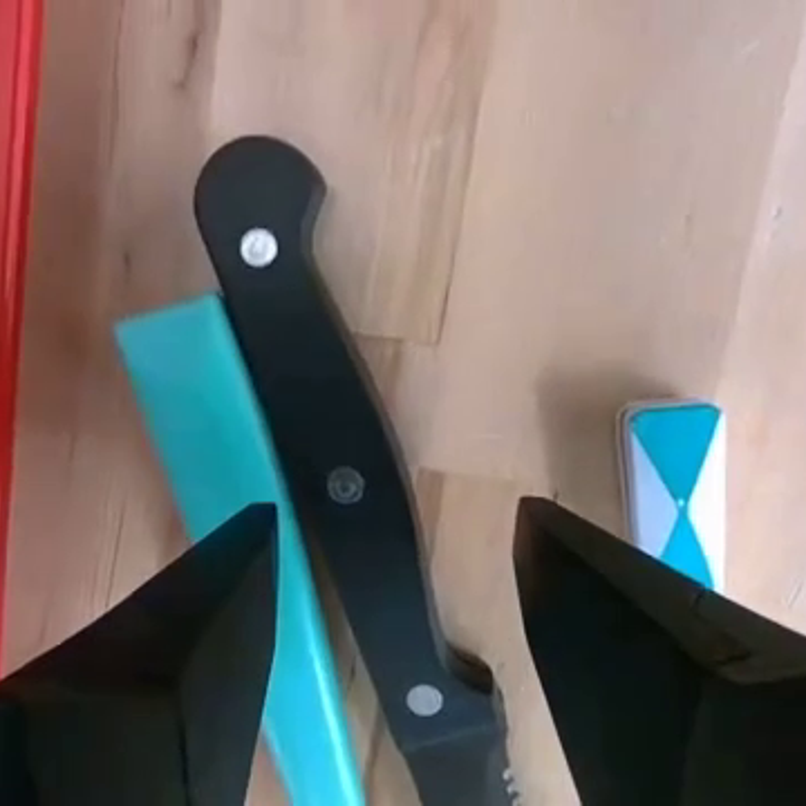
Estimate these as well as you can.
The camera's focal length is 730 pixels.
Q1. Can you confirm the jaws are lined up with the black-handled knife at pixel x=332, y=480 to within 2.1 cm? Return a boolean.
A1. True

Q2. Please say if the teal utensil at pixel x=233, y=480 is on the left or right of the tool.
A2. Left, I think.

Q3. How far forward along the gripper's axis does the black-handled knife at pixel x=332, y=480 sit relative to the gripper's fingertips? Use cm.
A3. Looks like 0.9 cm.

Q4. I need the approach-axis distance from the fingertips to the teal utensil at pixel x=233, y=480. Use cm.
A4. Roughly 0.9 cm.

